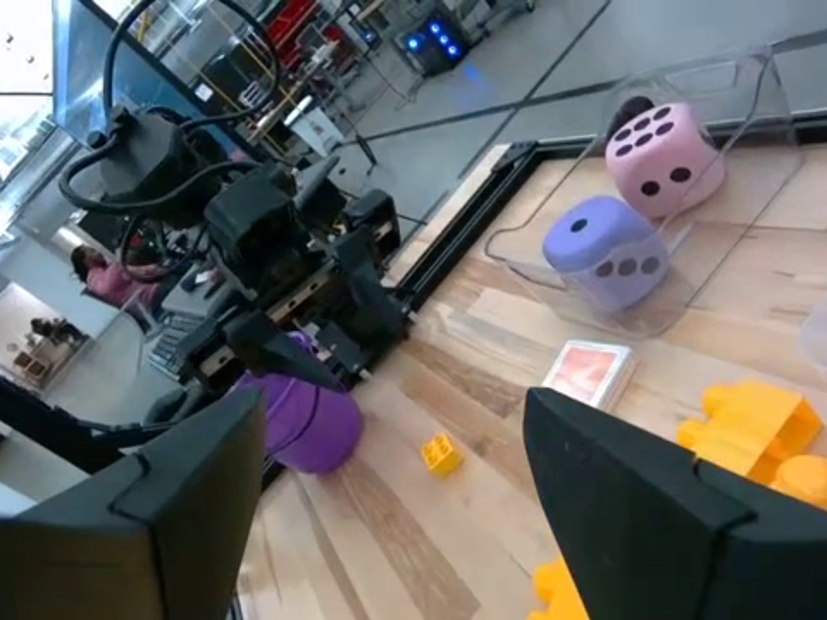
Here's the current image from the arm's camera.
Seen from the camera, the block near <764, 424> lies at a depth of 13.4 inches.
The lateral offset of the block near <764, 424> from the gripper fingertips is 9.6 inches to the right.
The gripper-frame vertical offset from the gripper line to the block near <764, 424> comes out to 5.1 inches down.
